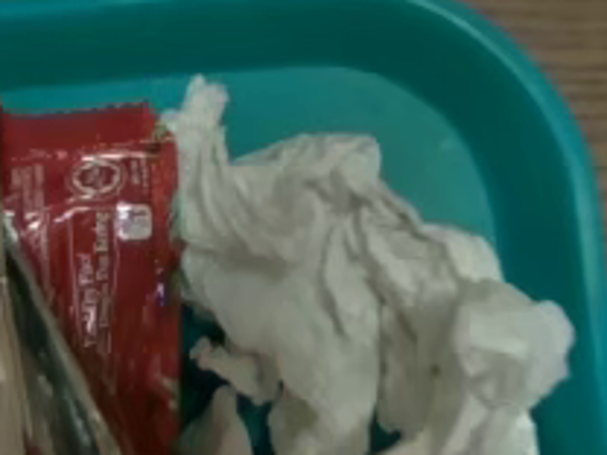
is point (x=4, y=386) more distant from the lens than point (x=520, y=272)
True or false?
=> False.
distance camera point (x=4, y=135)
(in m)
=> ~0.152 meters.
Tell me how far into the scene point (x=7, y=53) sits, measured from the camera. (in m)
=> ~0.174 meters.
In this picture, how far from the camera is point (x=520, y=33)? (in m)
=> ~0.192 meters.
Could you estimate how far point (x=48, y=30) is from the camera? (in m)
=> ~0.170 meters.
